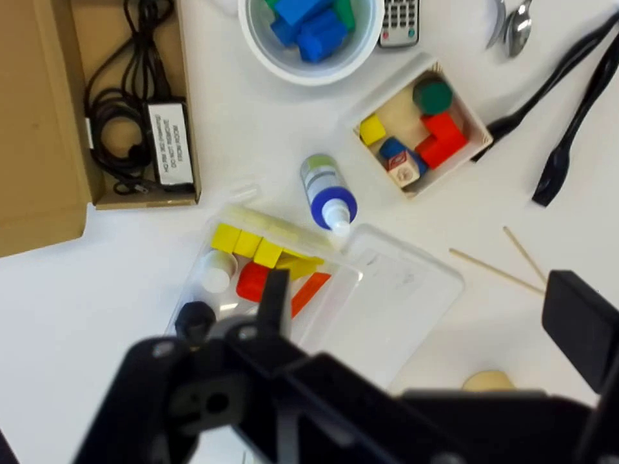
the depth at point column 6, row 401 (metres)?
Close to 0.779 m.
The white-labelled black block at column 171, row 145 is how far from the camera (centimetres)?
60.2 cm from the camera.
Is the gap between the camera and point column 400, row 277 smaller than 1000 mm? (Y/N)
Y
